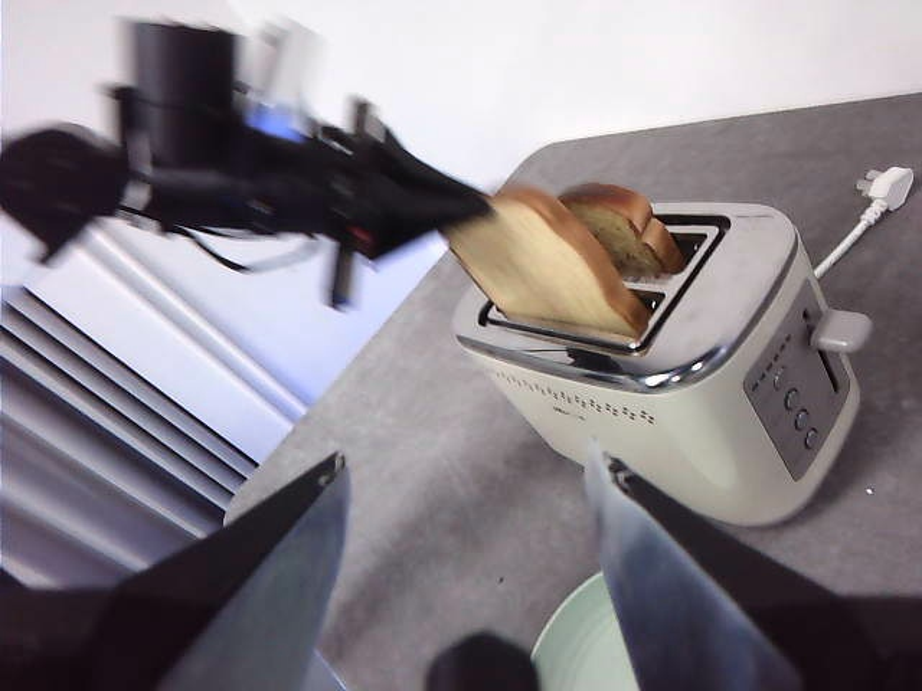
For it to be horizontally centred in the picture, the toaster would have to travel to the left.
The mint-green plate located at x=581, y=654, when compared with the toaster in the photo, sits on the left.
direction to move the grey lever to reach the mint-green plate located at x=581, y=654, left or right: left
Side of the gripper the bread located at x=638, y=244 is on (as seen in the image): right
the on-screen vertical direction for getting the mint-green plate located at x=581, y=654 to the grey lever is up
In image terms, the vertical direction the toaster must move to reach the mint-green plate located at x=581, y=654 is down.
